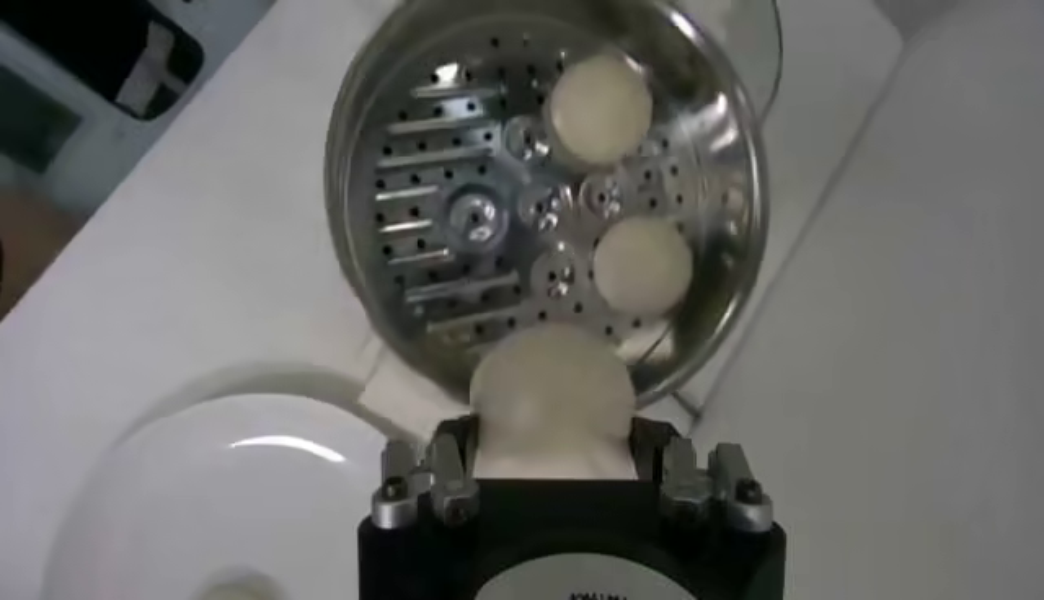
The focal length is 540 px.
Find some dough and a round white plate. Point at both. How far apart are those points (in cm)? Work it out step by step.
Dough: pixel (643, 255), depth ≈ 38.6 cm
Round white plate: pixel (222, 507), depth ≈ 47.4 cm
Gap across the image ≈ 41.8 cm
Depth gap = 47.4 − 38.6 = 8.8 cm
Total distance = √(gap across the image² + depth gap²) = √(41.8² + 8.8²) = 42.7 cm
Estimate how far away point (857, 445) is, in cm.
51.5
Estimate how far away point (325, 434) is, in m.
0.487
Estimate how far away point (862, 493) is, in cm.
49.9
